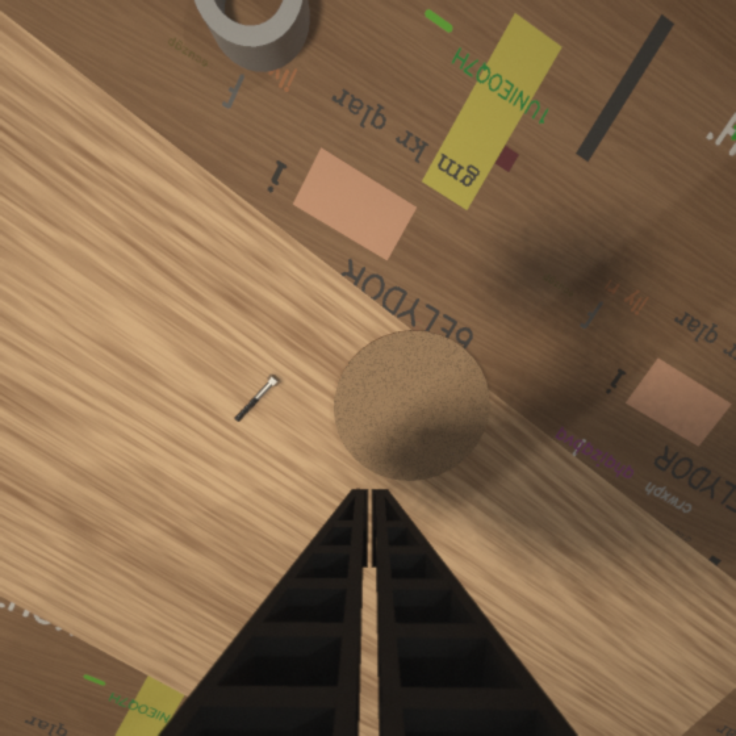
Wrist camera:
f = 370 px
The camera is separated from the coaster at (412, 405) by 21.0 cm.
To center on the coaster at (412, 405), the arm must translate right.
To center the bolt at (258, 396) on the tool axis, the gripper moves 6.2 cm left and 1.4 cm up.
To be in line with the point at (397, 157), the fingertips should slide 1.4 cm right.
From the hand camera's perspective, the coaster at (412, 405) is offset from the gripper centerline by 0.8 cm up.
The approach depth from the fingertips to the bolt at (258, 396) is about 8.4 cm.
